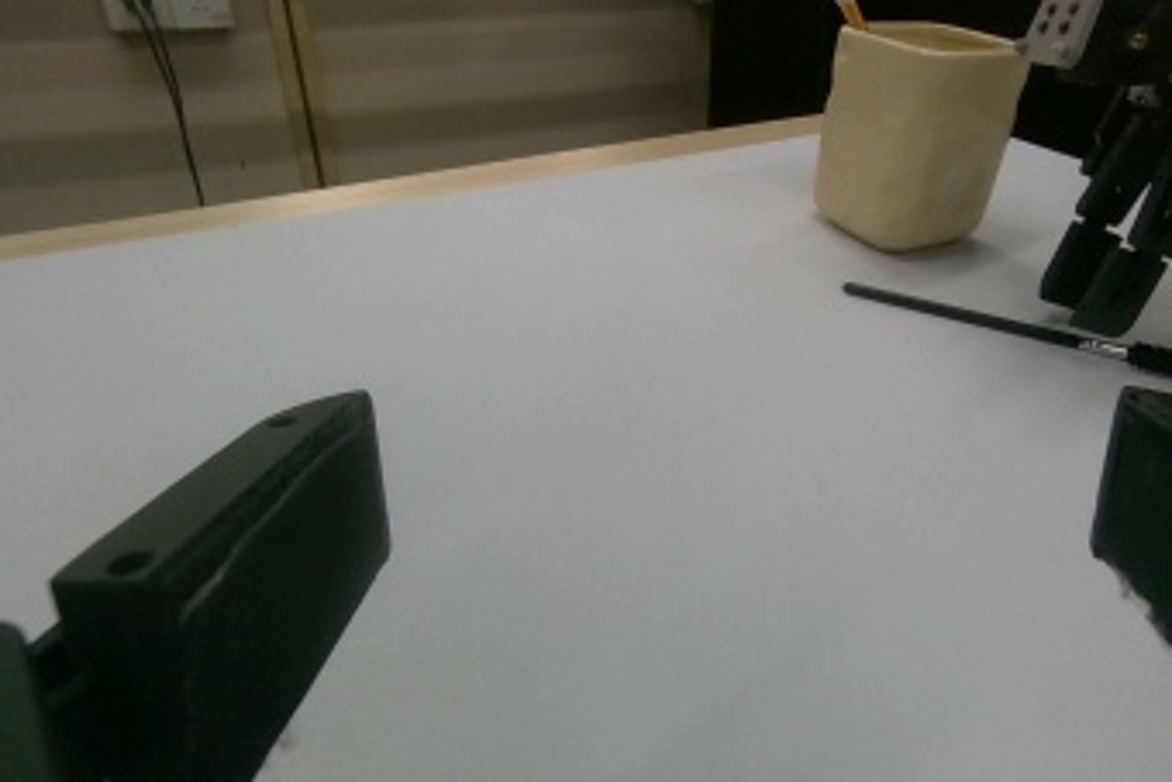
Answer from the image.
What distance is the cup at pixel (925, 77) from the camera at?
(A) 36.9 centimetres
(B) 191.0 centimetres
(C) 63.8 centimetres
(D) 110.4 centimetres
A
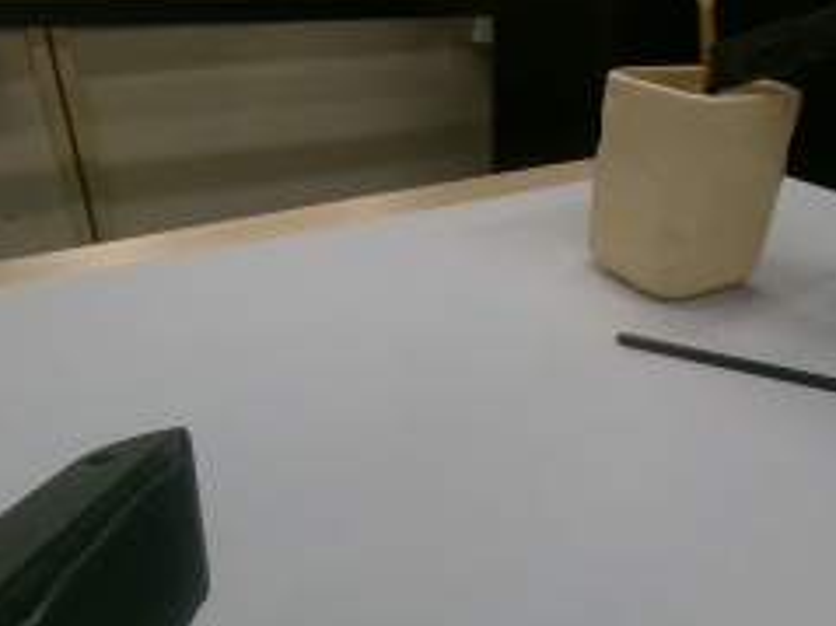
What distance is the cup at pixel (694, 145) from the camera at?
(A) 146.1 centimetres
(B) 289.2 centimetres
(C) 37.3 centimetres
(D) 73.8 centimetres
C
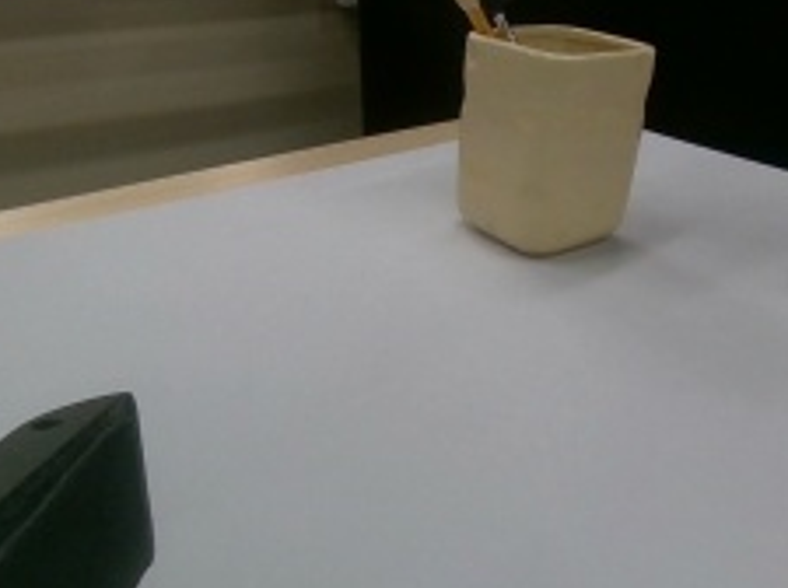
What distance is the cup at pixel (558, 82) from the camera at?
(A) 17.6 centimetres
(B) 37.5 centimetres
B
